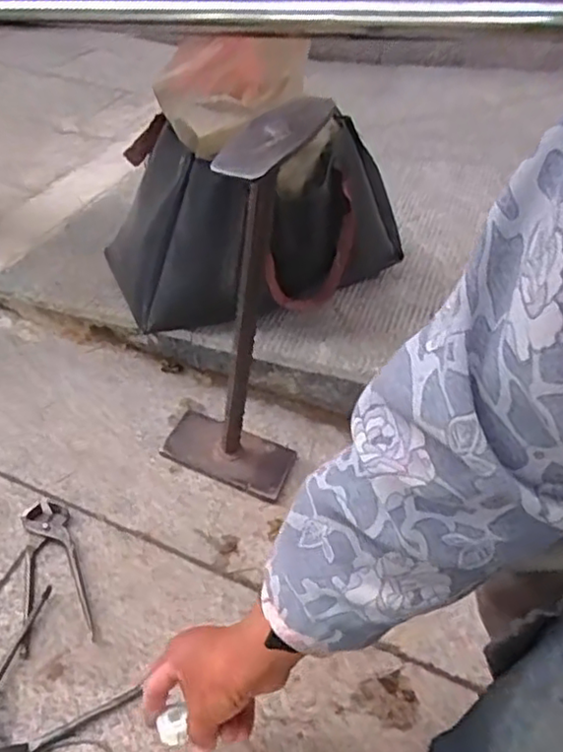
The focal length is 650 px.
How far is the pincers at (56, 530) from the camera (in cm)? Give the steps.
Edges: (62, 504), (92, 641)
True span ≈ 14.5 cm
Span in the image = √((92 - 62)² + (641 - 504)²) = 140 px
Distance from the camera = focal length × true span / span in the image = 650 × 14.5 / 140 = 67.3 cm
